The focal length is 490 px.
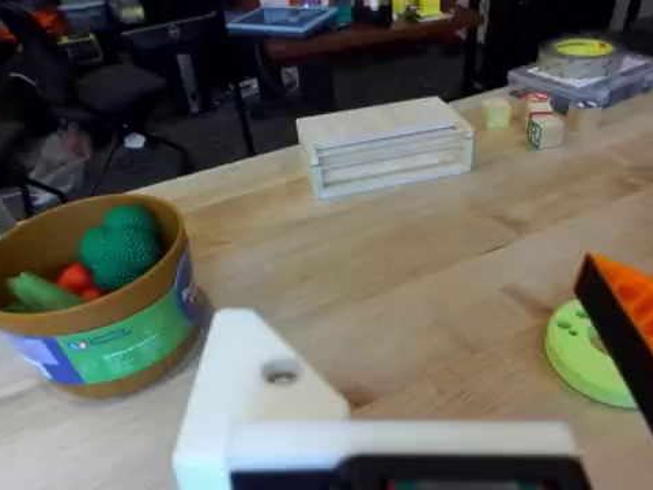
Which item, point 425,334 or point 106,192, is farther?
point 106,192

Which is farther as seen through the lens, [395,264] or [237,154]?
[237,154]

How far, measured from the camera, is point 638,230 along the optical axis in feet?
1.492

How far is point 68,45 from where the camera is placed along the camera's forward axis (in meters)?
2.597

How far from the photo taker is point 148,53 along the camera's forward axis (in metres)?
2.941

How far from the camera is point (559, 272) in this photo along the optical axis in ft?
1.380

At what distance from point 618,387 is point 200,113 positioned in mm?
3180

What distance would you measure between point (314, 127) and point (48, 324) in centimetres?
37.4

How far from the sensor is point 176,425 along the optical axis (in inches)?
13.45

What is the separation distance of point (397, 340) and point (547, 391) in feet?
0.361

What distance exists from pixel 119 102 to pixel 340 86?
1452mm

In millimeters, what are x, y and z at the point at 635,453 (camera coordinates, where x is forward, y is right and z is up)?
(289, 186, -126)

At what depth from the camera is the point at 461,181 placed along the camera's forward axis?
55.5 cm

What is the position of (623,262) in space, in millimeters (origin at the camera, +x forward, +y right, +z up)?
(423, 261, -15)

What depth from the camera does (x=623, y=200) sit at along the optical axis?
1.624ft

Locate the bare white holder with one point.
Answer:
(256, 387)

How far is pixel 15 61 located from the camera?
252.0 centimetres

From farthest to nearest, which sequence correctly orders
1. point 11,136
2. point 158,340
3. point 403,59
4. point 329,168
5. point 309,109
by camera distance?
point 403,59
point 11,136
point 309,109
point 329,168
point 158,340
